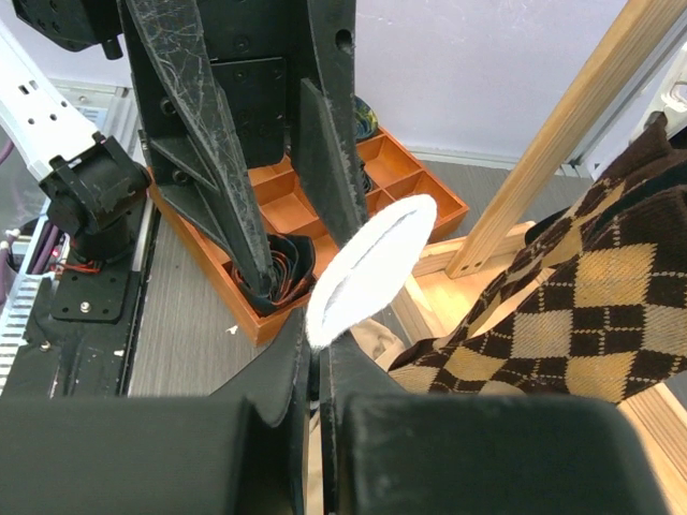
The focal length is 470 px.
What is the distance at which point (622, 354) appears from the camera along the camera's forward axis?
0.808 ft

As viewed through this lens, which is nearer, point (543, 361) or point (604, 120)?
point (543, 361)

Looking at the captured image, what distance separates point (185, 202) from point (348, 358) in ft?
0.383

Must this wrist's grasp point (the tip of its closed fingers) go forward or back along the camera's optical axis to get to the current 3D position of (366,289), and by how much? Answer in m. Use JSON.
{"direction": "back", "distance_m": 0.020}

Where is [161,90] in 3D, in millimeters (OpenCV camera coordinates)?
(-66, -60, 165)

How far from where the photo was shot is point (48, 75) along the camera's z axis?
2.231 ft

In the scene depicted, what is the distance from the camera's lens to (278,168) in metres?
0.633

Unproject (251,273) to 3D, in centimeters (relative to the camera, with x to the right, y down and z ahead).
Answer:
(-3.1, 0.5, 15.4)

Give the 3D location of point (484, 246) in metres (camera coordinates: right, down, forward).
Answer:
(0.172, -0.014, 0.577)

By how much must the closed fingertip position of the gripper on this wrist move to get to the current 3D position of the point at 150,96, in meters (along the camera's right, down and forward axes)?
(-0.060, -0.078, 0.015)

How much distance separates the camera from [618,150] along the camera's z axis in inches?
31.95

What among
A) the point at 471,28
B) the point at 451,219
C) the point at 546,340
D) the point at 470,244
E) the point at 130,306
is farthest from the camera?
the point at 471,28

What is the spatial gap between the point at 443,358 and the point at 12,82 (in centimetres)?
42.2

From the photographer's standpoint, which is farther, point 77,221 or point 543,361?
point 77,221

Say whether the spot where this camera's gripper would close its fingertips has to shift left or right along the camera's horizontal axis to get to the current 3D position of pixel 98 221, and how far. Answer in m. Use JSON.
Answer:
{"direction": "left", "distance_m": 0.222}

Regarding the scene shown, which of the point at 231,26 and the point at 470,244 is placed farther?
the point at 470,244

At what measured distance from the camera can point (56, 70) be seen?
0.675 m

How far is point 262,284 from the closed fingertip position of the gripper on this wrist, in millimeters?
20

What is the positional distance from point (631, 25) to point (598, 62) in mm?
33

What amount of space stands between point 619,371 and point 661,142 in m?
0.118

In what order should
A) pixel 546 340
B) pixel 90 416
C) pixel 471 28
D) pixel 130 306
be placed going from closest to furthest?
pixel 90 416
pixel 546 340
pixel 130 306
pixel 471 28

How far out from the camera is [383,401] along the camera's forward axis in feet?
0.113

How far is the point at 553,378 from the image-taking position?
285 millimetres

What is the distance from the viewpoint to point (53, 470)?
0.030 m

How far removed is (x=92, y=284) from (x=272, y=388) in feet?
1.604

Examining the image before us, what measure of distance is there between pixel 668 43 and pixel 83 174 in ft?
2.672

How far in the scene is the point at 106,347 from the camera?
0.467 meters
